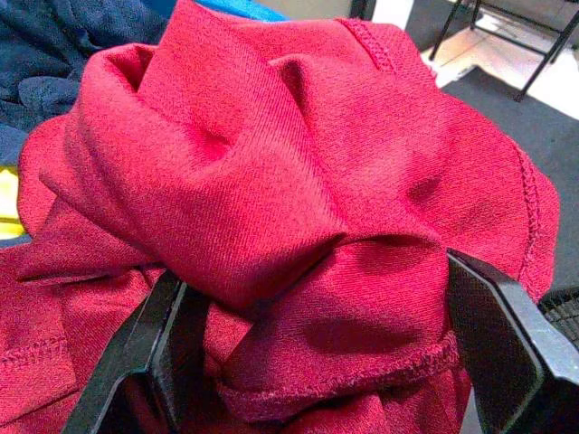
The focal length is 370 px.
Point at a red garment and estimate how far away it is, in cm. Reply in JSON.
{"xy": [272, 182], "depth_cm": 6.9}
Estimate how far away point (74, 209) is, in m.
0.090
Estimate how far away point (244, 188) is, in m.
0.068
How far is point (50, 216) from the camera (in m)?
0.100
